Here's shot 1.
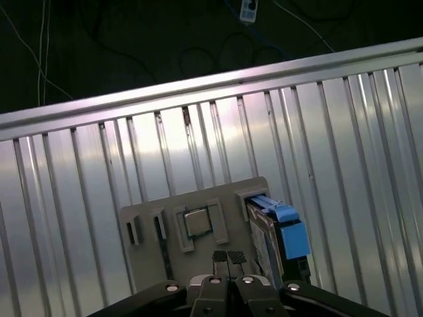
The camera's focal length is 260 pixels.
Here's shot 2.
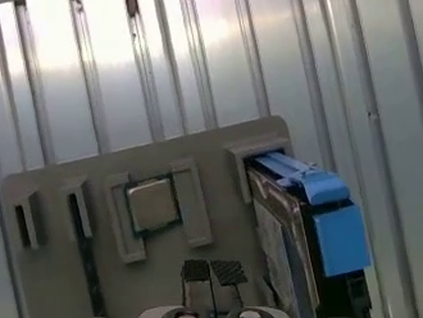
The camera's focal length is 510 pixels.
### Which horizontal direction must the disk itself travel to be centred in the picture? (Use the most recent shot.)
left

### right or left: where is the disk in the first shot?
right

